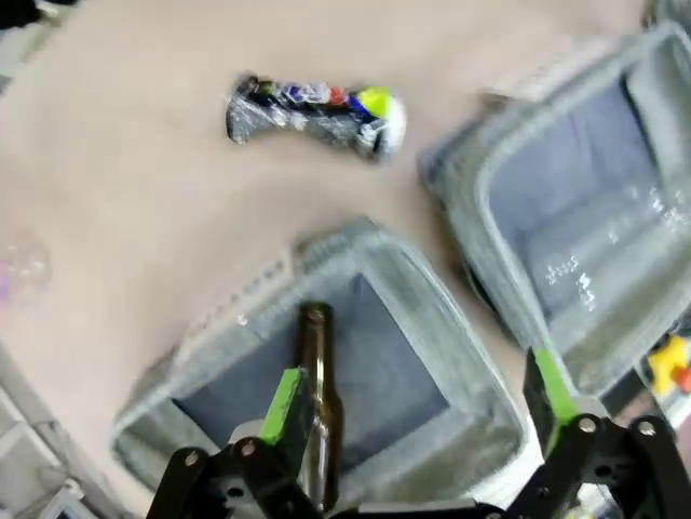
At what distance from the camera does the dark can at (319, 109) appear? (in centimeters)
Answer:
~26 cm
camera to point (601, 453) distance pls
(in centimeters)
Answer:
~8 cm
Which is the far one, point (45, 495) or point (38, 220)?
Answer:
point (45, 495)
depth from camera for point (109, 316)
(in centimeters)
Answer:
~32 cm
From the camera, how far is point (45, 378)? (in centimeters)
Answer:
~32 cm
How far does the camera sit from point (430, 386)? (in centimeters)
Answer:
~34 cm
Distance of point (58, 242) from the lens? (in centimeters)
Answer:
~30 cm
